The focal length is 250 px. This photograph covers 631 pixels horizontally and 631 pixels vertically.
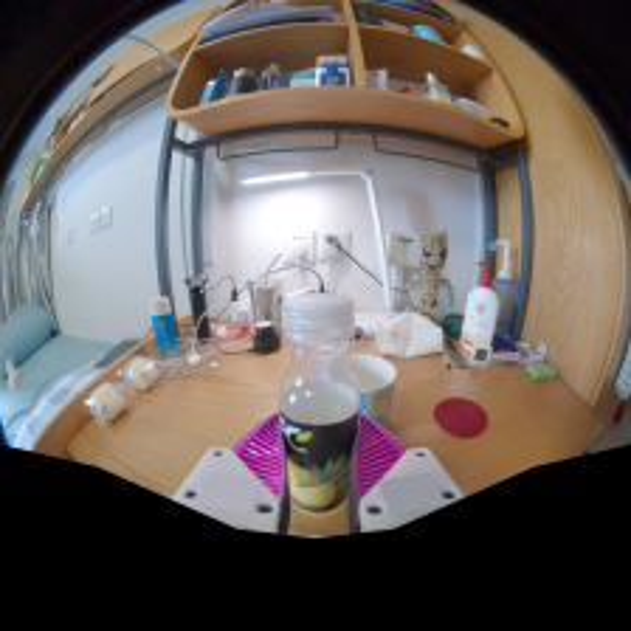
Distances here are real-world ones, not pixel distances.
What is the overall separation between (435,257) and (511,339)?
0.265 meters

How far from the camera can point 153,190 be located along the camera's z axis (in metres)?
0.627

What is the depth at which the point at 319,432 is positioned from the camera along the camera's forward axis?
10.2 cm

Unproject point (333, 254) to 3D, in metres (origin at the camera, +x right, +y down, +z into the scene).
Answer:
(0.044, -0.155, 0.634)

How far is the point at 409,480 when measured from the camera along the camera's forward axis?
0.233 ft

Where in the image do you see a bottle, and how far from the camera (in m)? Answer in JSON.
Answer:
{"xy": [319, 423], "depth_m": 0.101}

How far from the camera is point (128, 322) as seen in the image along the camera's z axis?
77.4 cm

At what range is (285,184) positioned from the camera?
590 mm

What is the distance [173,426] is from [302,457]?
0.257 metres

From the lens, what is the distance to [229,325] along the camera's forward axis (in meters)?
0.616

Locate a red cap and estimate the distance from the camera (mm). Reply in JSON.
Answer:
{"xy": [485, 277], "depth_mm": 412}

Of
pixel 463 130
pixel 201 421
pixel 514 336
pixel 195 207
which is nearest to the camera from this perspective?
pixel 201 421

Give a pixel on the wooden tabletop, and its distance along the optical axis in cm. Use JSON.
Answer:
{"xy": [198, 409], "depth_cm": 30.6}

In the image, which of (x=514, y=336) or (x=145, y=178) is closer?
(x=514, y=336)

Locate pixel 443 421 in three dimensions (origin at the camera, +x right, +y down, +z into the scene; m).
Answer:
(0.170, 0.144, 0.275)

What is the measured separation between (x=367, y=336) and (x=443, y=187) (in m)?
0.484

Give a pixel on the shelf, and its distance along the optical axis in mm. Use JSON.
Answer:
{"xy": [305, 114], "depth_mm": 388}

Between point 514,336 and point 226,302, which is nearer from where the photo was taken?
point 514,336

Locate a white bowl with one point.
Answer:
[361,373]

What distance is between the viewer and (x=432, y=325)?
455mm

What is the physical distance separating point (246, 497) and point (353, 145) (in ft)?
2.378

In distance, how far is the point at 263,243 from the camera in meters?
0.639

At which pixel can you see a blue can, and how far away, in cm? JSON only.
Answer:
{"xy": [164, 328], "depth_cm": 41.9}
